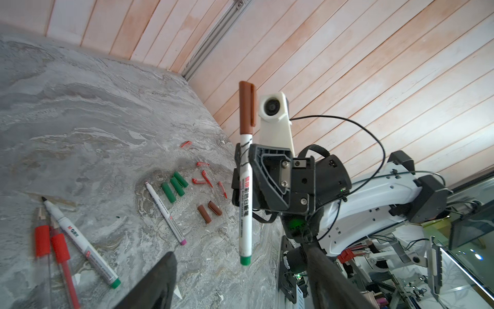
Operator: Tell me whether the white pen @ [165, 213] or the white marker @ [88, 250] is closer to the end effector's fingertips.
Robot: white marker
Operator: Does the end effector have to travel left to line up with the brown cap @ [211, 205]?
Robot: Yes.
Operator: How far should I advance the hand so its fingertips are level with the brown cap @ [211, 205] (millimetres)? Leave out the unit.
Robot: 263
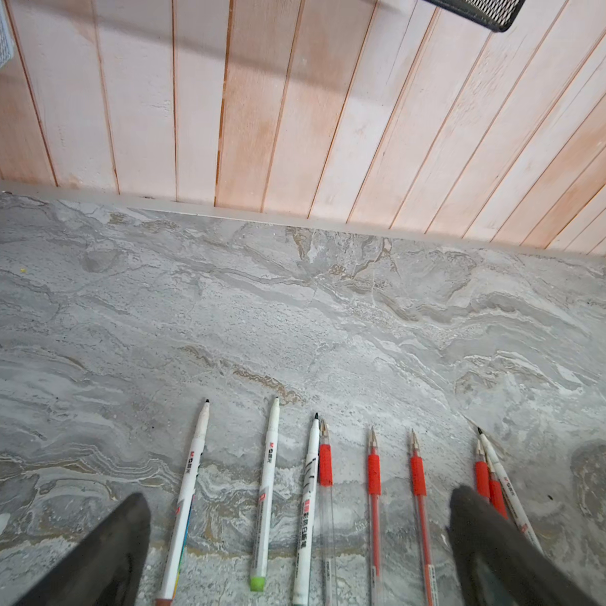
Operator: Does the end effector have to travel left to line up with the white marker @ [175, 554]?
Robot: Yes.
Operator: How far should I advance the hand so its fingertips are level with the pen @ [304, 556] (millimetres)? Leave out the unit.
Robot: 78
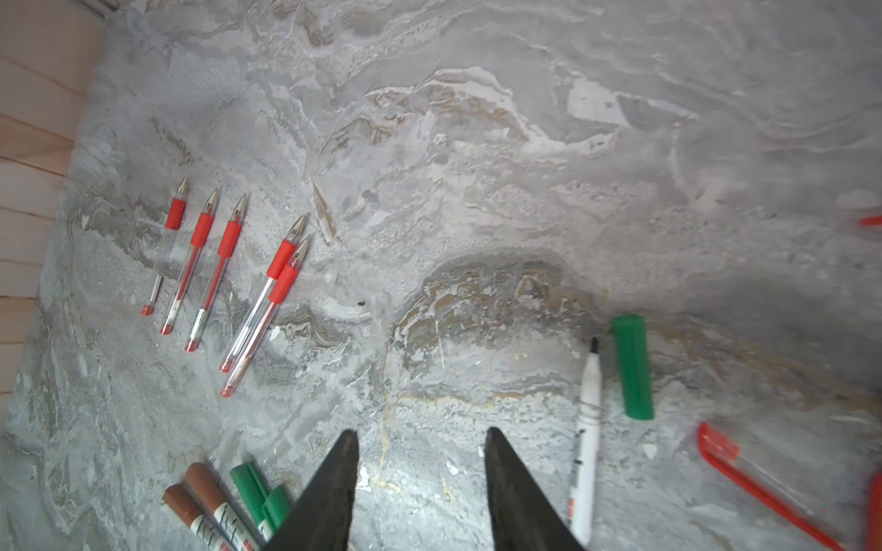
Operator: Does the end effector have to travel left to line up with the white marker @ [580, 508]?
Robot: No.
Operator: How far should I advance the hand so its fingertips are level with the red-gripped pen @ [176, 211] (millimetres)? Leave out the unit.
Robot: 242
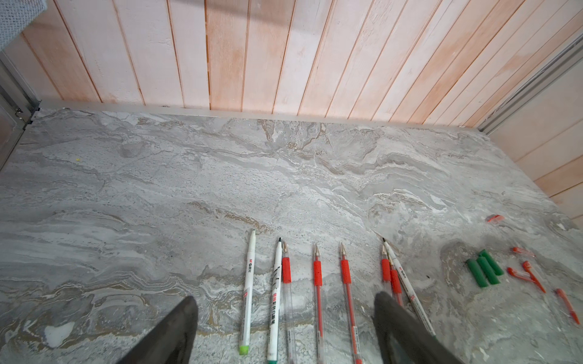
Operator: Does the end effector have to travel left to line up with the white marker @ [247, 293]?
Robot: Yes.
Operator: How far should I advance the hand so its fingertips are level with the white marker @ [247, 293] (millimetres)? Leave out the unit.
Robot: 98
